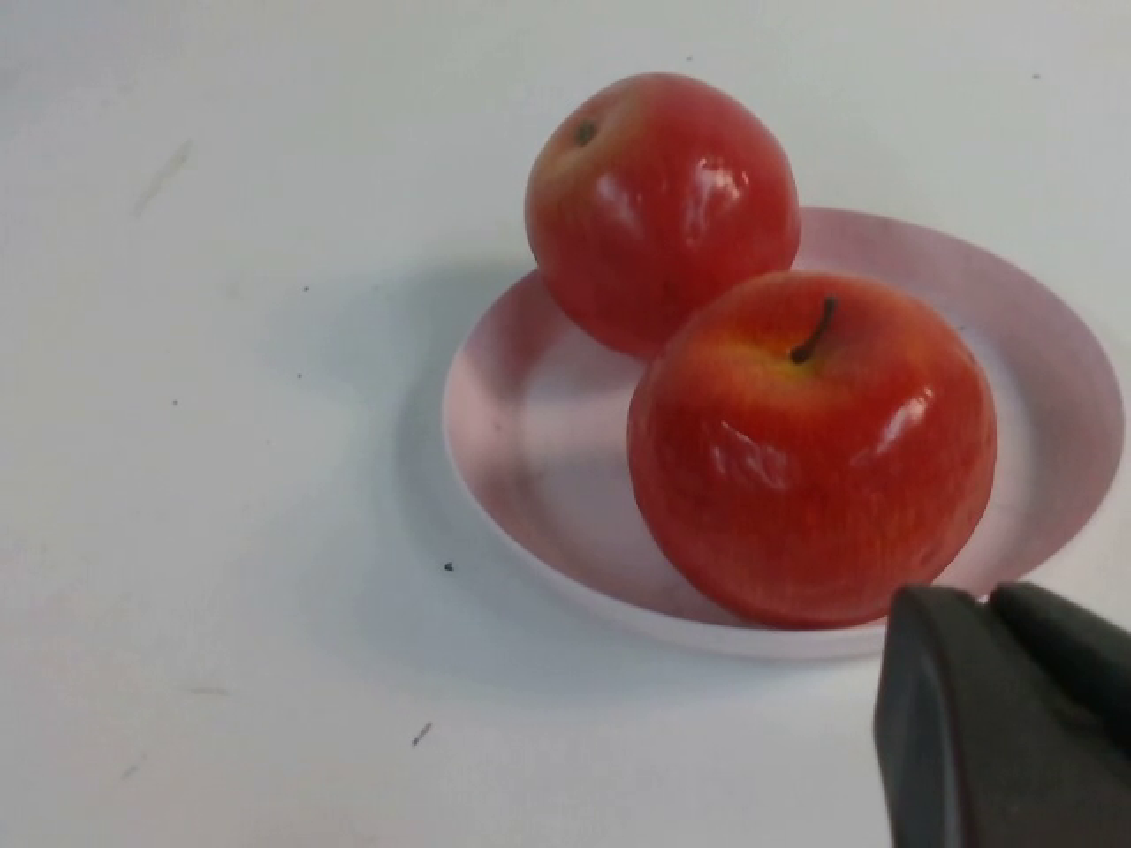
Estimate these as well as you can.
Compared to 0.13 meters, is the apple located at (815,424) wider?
no

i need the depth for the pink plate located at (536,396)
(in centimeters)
Approximately 32.7 centimeters.

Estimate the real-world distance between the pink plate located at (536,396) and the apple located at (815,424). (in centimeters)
11.4 centimeters

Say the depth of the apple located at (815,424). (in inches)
The camera is 9.1 inches from the apple located at (815,424).

